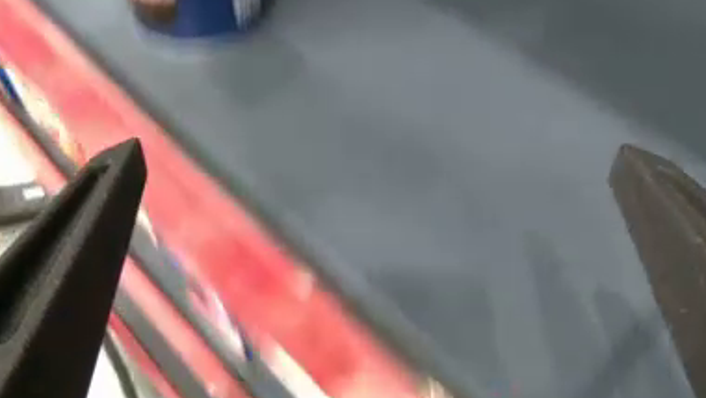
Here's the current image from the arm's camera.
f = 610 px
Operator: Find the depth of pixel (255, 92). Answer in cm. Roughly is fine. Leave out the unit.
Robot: 26
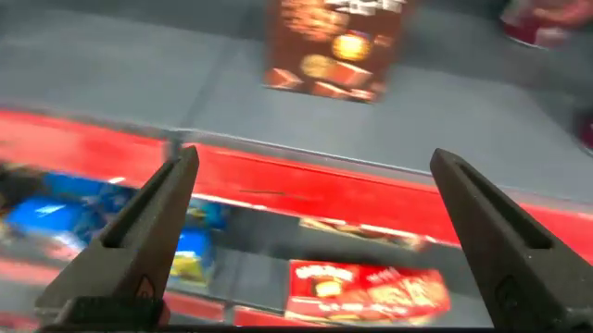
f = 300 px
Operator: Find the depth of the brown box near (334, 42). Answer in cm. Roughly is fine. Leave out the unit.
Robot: 21
